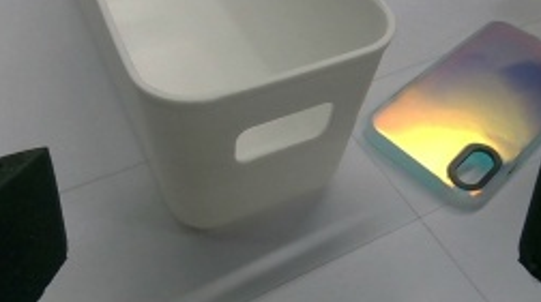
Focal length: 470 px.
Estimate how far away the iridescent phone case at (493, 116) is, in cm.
28.1
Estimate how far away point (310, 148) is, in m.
0.196
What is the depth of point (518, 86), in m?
0.276
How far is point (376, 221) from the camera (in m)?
0.232
